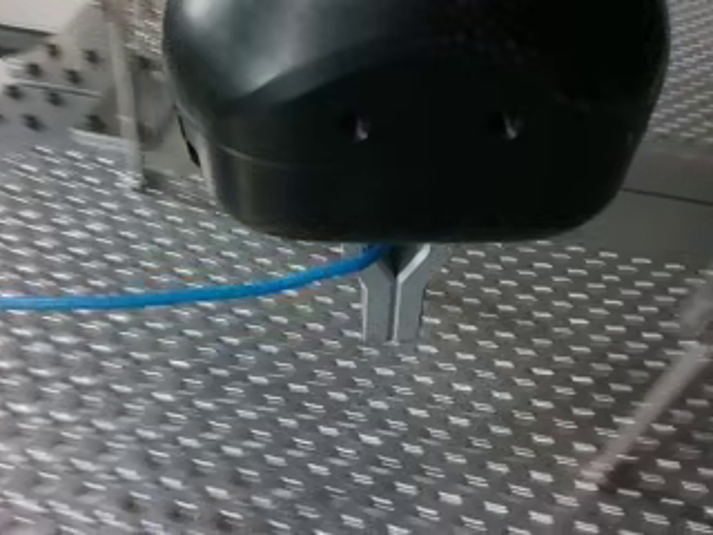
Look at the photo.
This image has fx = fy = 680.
Q: Is point 678,230 further back in the scene than point 237,357?
A: yep
Q: Checking: how far is point 689,190 from my camera right now?
A: 47.7 centimeters
Q: What depth does the camera see point 192,333 at?
A: 34.7 centimeters
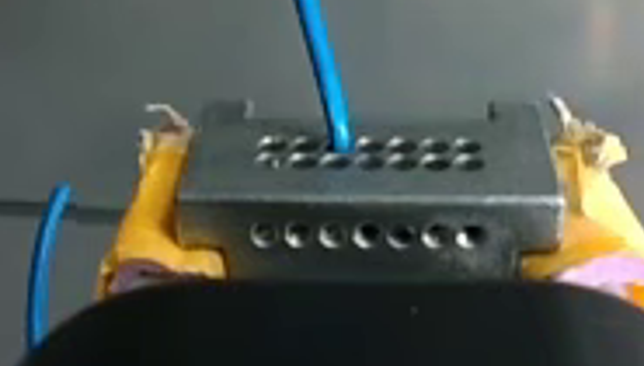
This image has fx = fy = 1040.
Q: Is point 64,214 further back in the scene than the connector at 363,189?
A: yep
Q: Checking: how far is point 248,193 from my camera right now?
A: 11.8 centimeters
Q: What depth does the camera see point 182,200 at?
A: 11.8 centimeters
